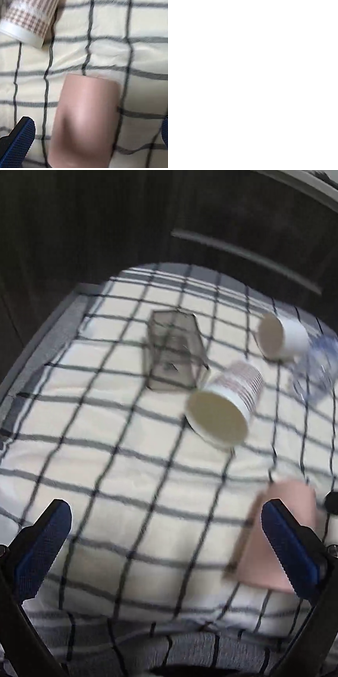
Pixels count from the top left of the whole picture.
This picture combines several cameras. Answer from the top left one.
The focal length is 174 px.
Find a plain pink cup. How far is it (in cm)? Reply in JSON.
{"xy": [84, 125], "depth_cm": 15.8}
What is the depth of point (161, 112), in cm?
19.7
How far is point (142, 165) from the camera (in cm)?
20.3
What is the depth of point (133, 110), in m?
0.207
